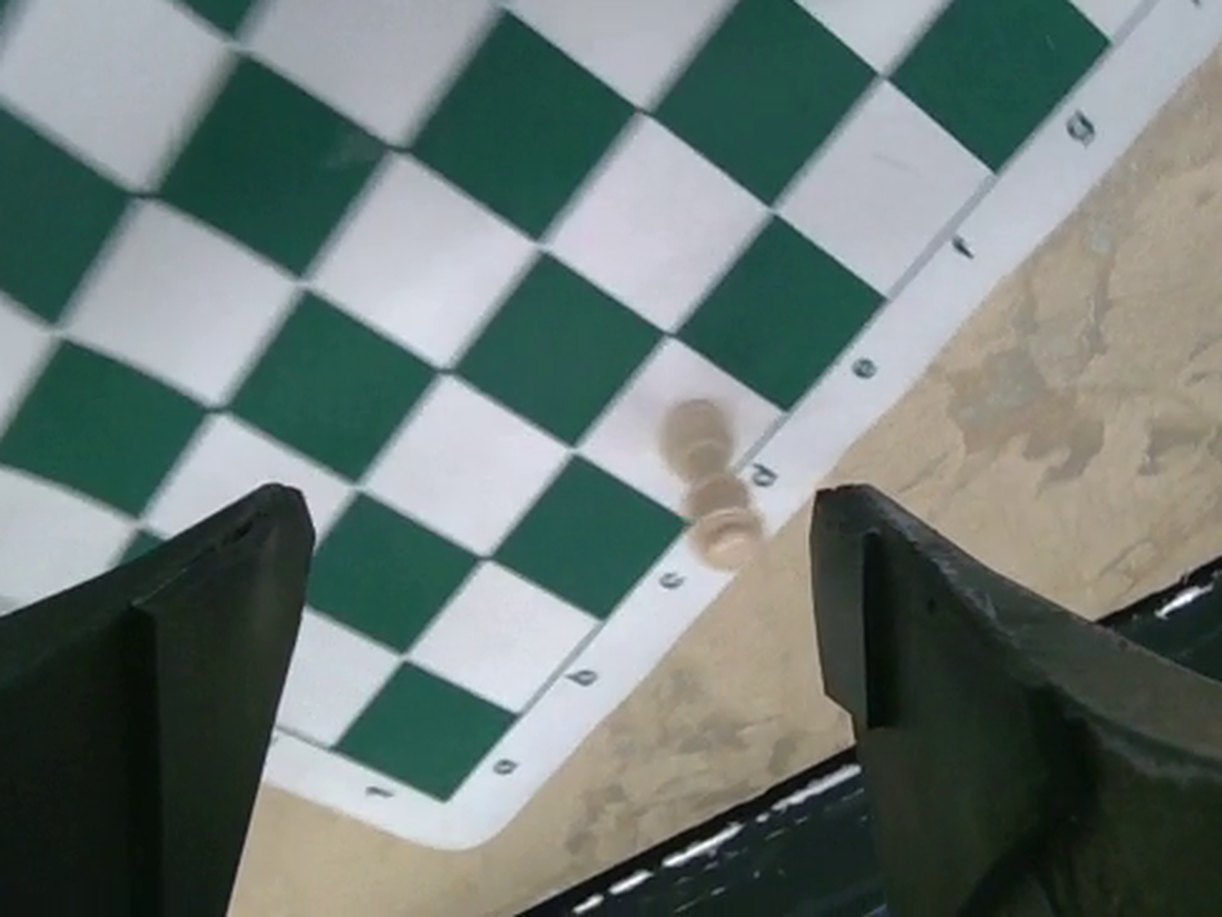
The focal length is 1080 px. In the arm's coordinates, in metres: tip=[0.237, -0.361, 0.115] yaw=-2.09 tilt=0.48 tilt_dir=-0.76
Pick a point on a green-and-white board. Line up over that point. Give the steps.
Green-and-white board: pixel (336, 101)
Going straight down, the gripper lands at: (539, 278)
Gap right in the picture ~ -0.040 m
Gap up in the picture ~ 0.040 m
Picture right, in the arm's axes = (cos(yaw), sin(yaw)) = (cos(-2.09), sin(-2.09)) = (-0.496, -0.868)
Picture up, in the arm's axes = (-sin(yaw), cos(yaw)) = (0.868, -0.496)
Move = gap right * picture right + gap up * picture up = -0.040 * (-0.496, -0.868) + 0.040 * (0.868, -0.496) = (0.055, 0.015) m
New position = tip + move = (0.237, -0.361) + (0.055, 0.015) = (0.292, -0.346) m
Length of the move = sqrt(0.055**2 + 0.015**2) = 0.057 m
Lined up to begin with (within 0.02 m)? 0.057 >= 0.02, so no
